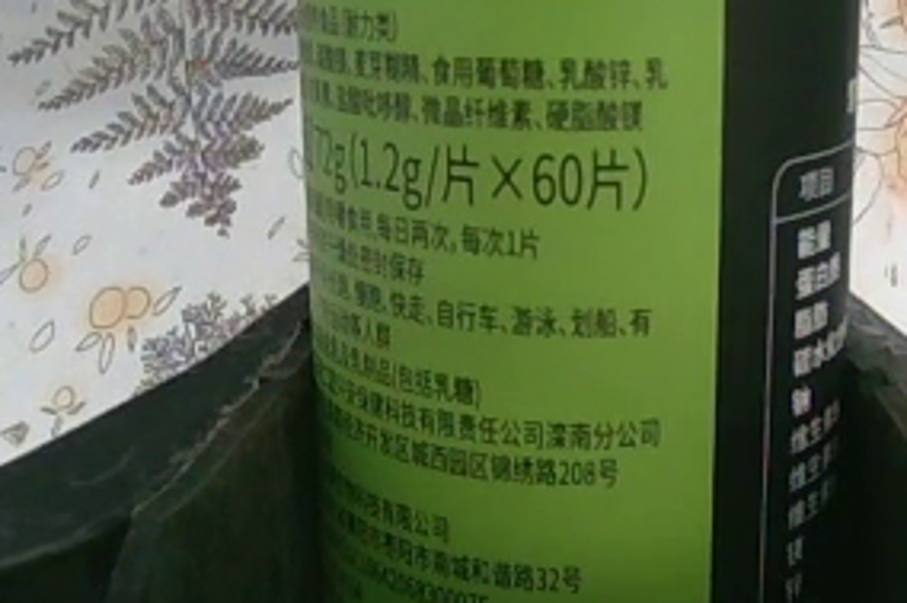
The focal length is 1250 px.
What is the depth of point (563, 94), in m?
0.089
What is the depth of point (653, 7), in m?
0.088
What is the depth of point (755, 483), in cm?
9.9
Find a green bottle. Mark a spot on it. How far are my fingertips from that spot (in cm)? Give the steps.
Where the fingertips would meet: at (579, 307), depth ≈ 14.9 cm
Green bottle: at (576, 167), depth ≈ 9.0 cm
Forward = object depth − fingertip depth = 9.0 − 14.9 = -5.9 cm
Right of the fingertips ≈ 0.1 cm
Down from the fingertips ≈ -1.8 cm
Distance = √(forward² + right² + down²) = √((-5.9)² + 0.1² + (-1.8)²) = 6.2 cm
